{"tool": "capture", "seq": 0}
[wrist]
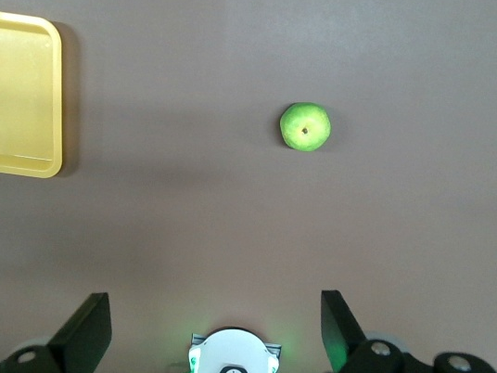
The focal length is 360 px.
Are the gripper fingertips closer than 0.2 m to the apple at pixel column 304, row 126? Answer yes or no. no
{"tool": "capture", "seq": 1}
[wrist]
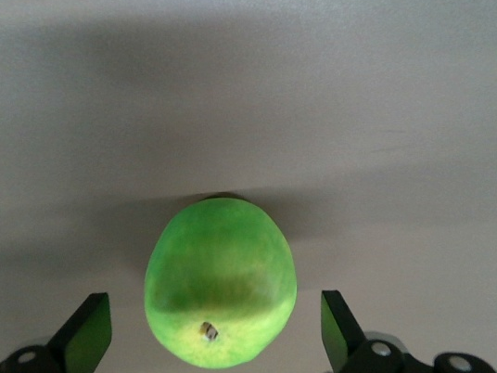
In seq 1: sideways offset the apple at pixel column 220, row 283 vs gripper right 0.002 m
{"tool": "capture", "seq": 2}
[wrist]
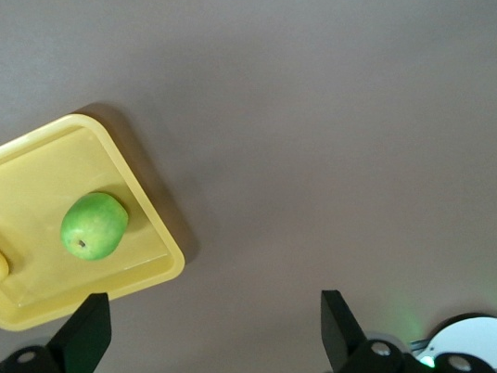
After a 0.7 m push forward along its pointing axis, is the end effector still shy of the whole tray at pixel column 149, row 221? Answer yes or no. no
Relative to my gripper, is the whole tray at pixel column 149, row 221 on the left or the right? left
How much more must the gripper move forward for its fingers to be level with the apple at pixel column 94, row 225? 0.261 m
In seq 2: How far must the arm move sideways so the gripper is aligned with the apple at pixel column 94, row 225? left 0.160 m
